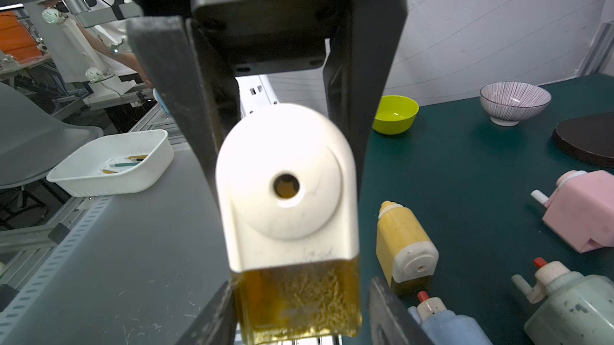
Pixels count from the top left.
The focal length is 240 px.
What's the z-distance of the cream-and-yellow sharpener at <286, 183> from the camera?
I'd say 7.4 cm.
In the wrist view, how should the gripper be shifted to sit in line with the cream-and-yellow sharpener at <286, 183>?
Go 0.5 cm left and 4.8 cm up.
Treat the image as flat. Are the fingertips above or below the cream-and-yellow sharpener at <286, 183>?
The fingertips appear below the cream-and-yellow sharpener at <286, 183> in the image.
